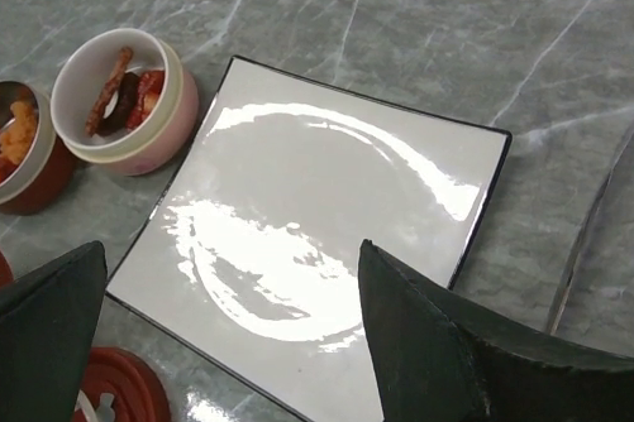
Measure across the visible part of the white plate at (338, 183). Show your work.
Actual span ~ 21.2 cm
Edge pixels: (236, 377), (369, 99)
Apparent span = sqrt((369 - 236)**2 + (377 - 99)**2) = 308 px
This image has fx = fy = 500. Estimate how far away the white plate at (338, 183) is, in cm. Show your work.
Depth = focal length * actual span / apparent span = 500 * 21.2 / 308 = 34.4 cm
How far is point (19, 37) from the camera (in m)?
0.539
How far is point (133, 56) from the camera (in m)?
0.417
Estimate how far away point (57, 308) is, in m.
0.113
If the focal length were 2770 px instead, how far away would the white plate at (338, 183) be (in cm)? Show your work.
Depth = focal length * actual span / apparent span = 2770 * 21.2 / 308 = 190.7 cm
